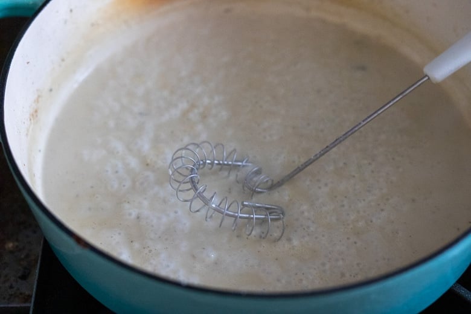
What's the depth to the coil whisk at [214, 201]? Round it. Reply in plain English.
From the lens, the coil whisk at [214, 201] is about 45 cm away.
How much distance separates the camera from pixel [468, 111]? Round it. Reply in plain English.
The range from the camera to pixel [468, 111] is 50 cm.
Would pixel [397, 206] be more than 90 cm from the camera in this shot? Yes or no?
No.
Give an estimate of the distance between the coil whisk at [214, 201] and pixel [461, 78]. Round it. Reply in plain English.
The straight-line distance between the coil whisk at [214, 201] and pixel [461, 78] is 17 cm.
